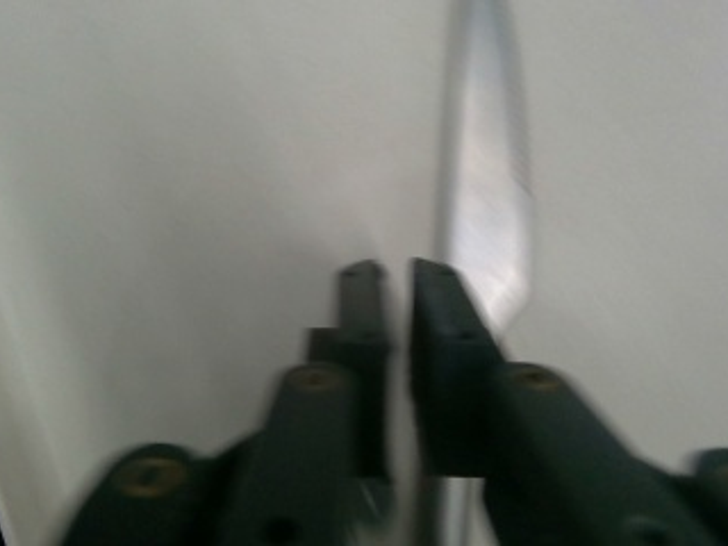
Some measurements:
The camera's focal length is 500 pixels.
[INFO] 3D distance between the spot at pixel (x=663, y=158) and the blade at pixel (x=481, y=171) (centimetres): 4.6
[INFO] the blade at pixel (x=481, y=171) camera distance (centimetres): 13.1
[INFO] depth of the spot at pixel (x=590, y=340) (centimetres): 12.6
